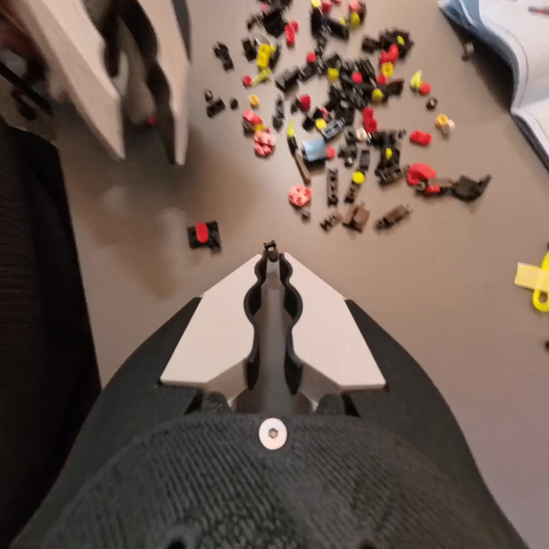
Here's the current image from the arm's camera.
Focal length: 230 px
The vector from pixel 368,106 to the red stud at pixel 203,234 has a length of 175 mm.
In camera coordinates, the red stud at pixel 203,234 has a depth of 174 mm.
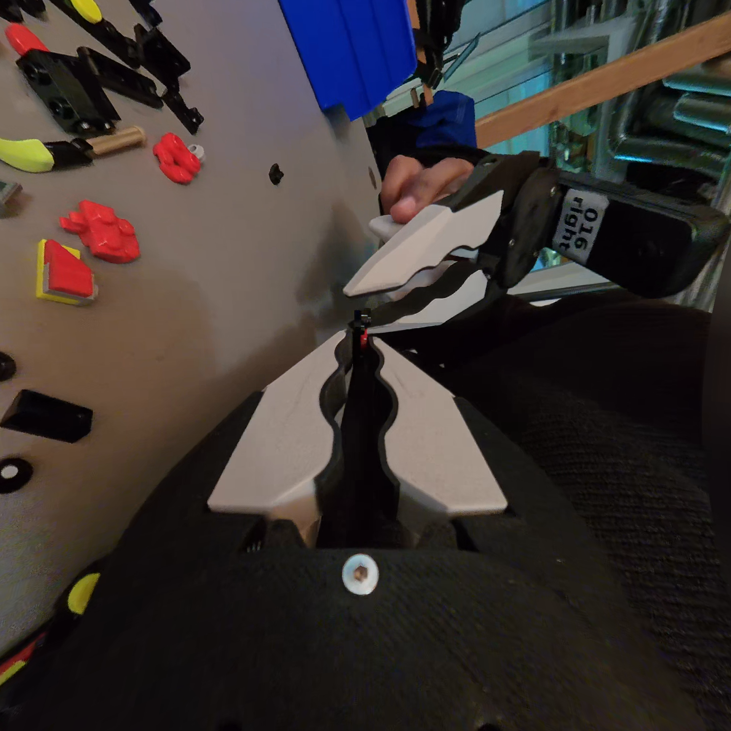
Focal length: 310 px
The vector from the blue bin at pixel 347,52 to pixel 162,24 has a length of 209 mm.
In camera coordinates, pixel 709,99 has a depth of 2068 mm.
